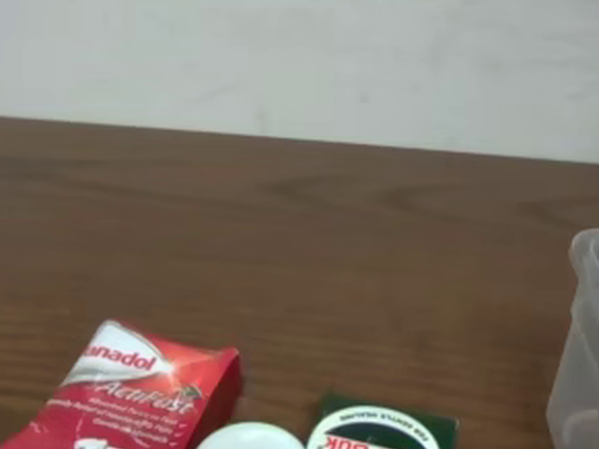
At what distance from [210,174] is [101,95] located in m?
0.139

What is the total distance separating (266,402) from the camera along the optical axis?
32.9cm

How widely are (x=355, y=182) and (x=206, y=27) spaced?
17.9cm

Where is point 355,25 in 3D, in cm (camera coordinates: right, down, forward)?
(4.7, -16.3, 56.6)

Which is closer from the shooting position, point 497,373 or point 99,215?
point 497,373

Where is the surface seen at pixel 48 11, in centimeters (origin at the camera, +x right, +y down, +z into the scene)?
(-20.7, -17.5, 57.9)

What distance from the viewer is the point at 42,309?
38.7cm

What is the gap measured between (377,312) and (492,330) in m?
0.069

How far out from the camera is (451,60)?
22.57 inches

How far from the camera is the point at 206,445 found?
0.538ft

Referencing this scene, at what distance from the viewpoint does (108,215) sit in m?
0.484

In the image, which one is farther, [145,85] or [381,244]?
[145,85]

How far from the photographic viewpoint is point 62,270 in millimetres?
422

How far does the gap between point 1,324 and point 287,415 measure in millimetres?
171

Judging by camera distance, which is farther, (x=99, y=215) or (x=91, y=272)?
(x=99, y=215)

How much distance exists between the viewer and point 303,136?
0.616 meters

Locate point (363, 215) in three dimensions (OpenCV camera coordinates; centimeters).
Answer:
(4.8, -0.6, 50.2)

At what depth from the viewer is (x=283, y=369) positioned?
351 mm

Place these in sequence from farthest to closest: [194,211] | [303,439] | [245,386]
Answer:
[194,211], [245,386], [303,439]

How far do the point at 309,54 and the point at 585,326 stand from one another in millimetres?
373

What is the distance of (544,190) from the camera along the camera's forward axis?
0.557 metres

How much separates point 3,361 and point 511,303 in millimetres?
293

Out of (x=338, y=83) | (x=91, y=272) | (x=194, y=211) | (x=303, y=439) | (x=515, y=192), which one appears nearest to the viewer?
(x=303, y=439)
